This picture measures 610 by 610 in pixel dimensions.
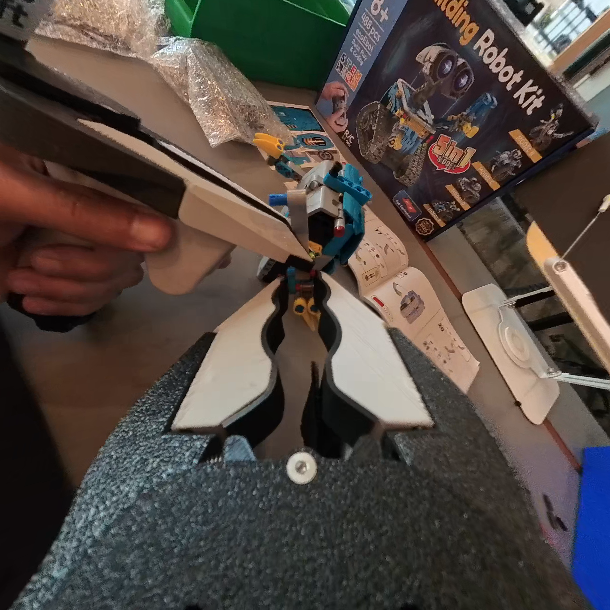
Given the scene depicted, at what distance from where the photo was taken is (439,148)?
1.208ft

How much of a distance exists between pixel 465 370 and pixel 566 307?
143 millimetres

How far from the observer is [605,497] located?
1.144ft

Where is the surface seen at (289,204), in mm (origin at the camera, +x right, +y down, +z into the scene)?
(-7, -45, 113)

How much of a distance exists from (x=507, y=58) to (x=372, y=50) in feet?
0.572

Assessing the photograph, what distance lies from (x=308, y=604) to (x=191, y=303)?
8.47 inches

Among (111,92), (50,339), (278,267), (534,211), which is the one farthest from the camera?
(534,211)

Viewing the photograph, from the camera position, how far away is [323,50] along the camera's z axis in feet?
1.358

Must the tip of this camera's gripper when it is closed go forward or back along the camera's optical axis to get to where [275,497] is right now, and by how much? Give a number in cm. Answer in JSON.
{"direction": "back", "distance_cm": 10.5}

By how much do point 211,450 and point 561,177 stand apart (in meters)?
0.475

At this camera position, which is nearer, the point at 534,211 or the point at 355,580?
the point at 355,580

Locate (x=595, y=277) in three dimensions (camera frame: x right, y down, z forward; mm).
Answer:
(348, -33, 307)

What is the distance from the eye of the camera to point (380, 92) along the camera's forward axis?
38.2 centimetres

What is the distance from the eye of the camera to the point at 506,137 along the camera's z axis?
0.315 m

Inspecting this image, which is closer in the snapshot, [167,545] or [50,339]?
[167,545]

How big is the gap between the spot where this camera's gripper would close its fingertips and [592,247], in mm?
384

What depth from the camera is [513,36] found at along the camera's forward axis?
27.2 cm

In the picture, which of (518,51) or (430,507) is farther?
(518,51)

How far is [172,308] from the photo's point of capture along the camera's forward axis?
0.213 meters

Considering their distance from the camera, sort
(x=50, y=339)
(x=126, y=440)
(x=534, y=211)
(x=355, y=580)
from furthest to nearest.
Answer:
(x=534, y=211) > (x=50, y=339) > (x=126, y=440) > (x=355, y=580)

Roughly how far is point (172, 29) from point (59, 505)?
49.7 centimetres

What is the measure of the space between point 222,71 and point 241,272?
24.2 centimetres

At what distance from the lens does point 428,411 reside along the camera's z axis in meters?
0.066

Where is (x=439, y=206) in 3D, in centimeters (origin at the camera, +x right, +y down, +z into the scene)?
(21.6, -15.8, 40.9)

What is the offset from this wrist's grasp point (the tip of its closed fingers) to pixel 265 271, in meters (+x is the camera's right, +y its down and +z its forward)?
(-0.038, -0.018, 0.100)

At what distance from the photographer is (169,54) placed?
0.927 feet

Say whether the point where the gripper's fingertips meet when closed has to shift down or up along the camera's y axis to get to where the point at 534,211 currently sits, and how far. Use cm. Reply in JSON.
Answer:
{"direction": "up", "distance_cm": 10.9}
